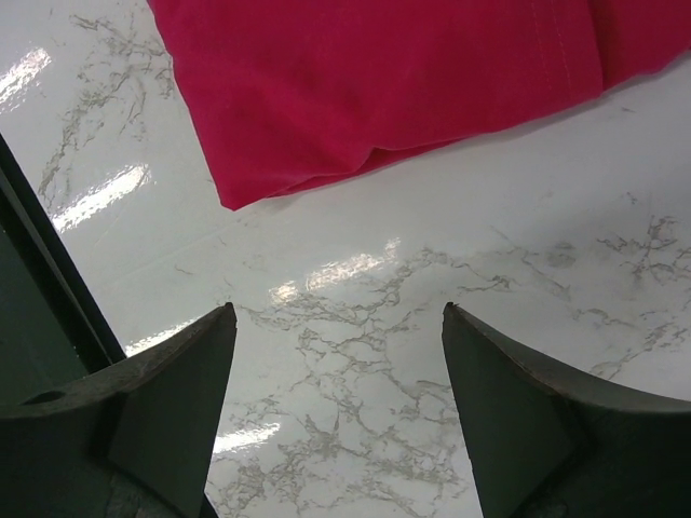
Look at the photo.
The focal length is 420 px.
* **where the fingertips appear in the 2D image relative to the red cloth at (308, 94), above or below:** below
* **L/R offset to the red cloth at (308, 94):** left: 0.5 inches
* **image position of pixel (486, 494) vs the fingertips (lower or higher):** lower
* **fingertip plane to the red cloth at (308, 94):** 3.9 inches
